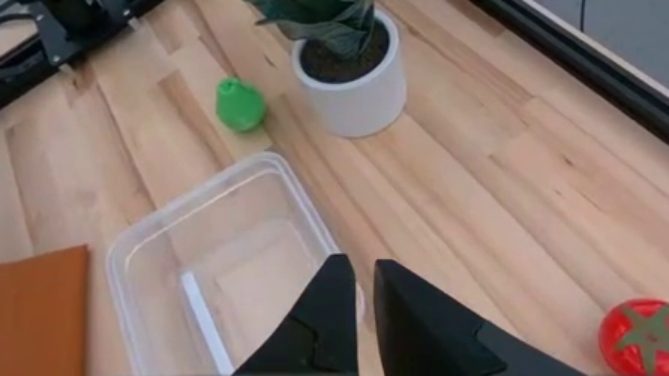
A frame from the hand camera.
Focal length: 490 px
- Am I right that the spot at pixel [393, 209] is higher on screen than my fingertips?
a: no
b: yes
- b
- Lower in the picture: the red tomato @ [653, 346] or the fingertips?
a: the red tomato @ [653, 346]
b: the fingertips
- a
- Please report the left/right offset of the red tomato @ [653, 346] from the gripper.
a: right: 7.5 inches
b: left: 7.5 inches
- a
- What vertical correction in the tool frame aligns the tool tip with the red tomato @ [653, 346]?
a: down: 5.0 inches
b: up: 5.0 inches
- a
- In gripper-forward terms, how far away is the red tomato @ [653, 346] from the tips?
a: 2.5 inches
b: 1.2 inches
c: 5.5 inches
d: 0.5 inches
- c
